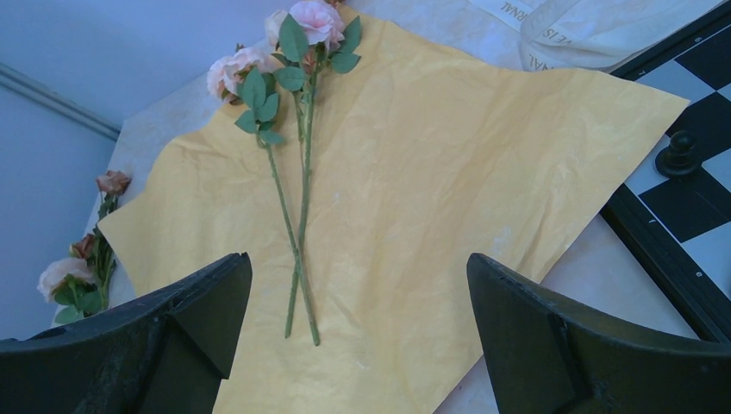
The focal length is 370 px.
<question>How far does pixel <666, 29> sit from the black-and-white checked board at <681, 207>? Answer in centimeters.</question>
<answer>16.6 centimeters</answer>
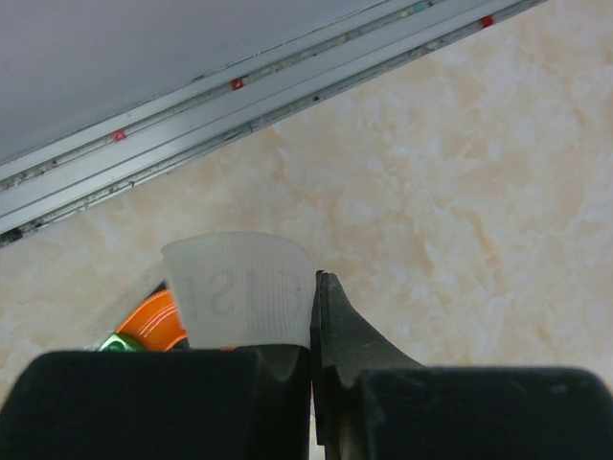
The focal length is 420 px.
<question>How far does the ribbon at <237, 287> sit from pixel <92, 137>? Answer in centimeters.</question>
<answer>24.2 centimeters</answer>
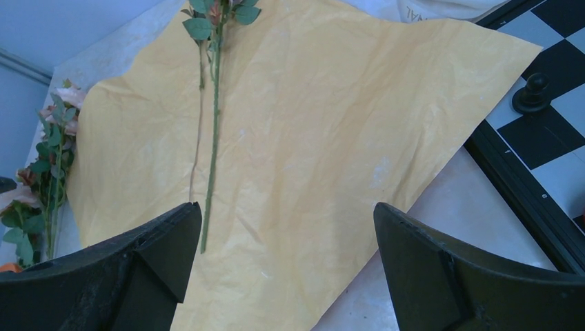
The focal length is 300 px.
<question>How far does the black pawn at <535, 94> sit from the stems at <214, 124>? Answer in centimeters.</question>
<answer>33.4 centimeters</answer>
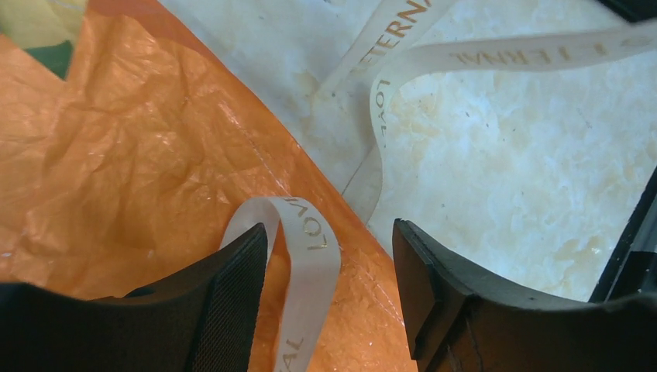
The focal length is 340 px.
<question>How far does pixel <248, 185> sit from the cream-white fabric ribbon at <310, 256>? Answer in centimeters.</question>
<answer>4.8 centimeters</answer>
